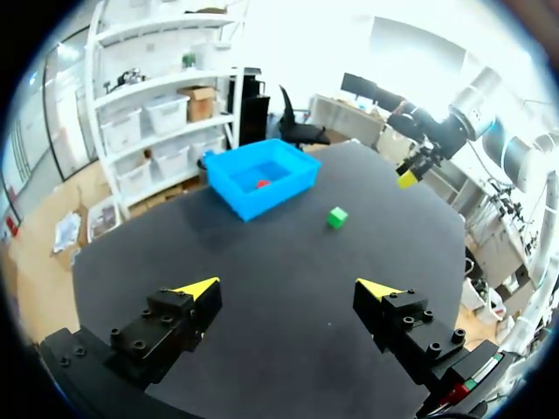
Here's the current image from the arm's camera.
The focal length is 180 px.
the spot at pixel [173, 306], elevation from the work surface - 19.6 cm.
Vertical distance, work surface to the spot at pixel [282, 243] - 0.0 cm.
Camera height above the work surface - 27.5 cm.
